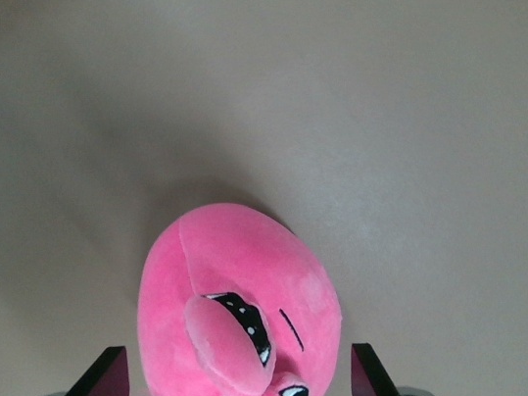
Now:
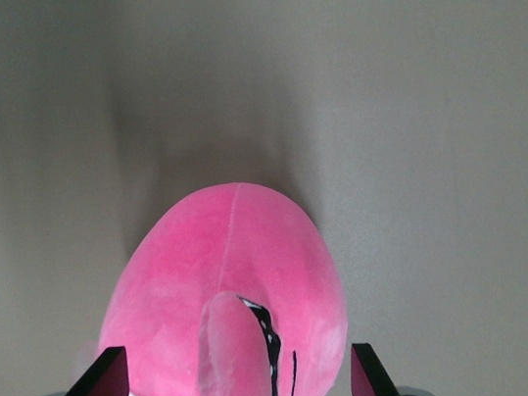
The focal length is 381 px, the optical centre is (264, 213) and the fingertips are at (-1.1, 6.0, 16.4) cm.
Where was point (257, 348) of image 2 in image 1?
[223, 320]
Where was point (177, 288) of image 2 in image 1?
[170, 315]
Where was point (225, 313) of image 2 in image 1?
[192, 310]
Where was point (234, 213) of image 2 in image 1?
[183, 239]
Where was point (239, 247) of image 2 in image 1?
[196, 261]
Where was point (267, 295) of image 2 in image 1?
[234, 282]
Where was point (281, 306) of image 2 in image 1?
[249, 284]
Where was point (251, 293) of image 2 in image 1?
[220, 288]
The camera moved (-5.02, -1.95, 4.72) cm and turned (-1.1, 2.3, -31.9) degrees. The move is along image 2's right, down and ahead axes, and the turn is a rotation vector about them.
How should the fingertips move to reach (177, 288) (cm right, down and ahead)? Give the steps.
Match in image 1: (170, 315)
Lens distortion: small
Corrected for the turn = (170, 315) rotated by (1.1, -2.3, 31.9) degrees = (116, 239)
Shift in x = 116 - 177 = -61 px
Pixels from centre = 116 - 264 = -148 px
Depth = (focal length * move right - pixels from centre * move ahead) / shift = (381 * (-5.02) - (-148) * 4.72) / (-61) = (-1912.62 - (-698.56)) / (-61) = -1214.06 / (-61) = 19.9 cm
Right of the camera = (x - centre x) * depth / focal length = (177 - 264) * 19.9 / 381 = -4.5 cm
Down from the camera = (y - centre y) * depth / focal length = (288 - 213) * 19.9 / 381 = 3.9 cm
From the fingertips = (right, down, depth) - fingertips = (-4.5, 3.9, 19.9) - (-1.1, 6.0, 16.4) = (-3.4, -2.1, 3.5) cm
Would closing now pinch that exact spot? no
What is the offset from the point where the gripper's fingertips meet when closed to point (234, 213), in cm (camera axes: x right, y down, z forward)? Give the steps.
Match in image 1: (183, 239)
Lens distortion: small
Corrected for the turn = (183, 239) rotated by (1.1, -2.3, 31.9) degrees = (168, 181)
Shift in x = 168 - 234 = -66 px
Pixels from centre = 168 - 264 = -96 px
Depth = (focal length * move right - pixels from centre * move ahead) / shift = (381 * (-5.02) - (-96) * 4.72) / (-66) = (-1912.62 - (-453.12)) / (-66) = -1459.5 / (-66) = 22.1 cm
Right of the camera = (x - centre x) * depth / focal length = (234 - 264) * 22.1 / 381 = -1.7 cm
Down from the camera = (y - centre y) * depth / focal length = (213 - 213) * 22.1 / 381 = 0.0 cm
From the fingertips = (right, down, depth) - fingertips = (-1.7, 0.0, 22.1) - (-1.1, 6.0, 16.4) = (-0.6, -6.0, 5.7) cm
Would closing now pinch that exact spot? no
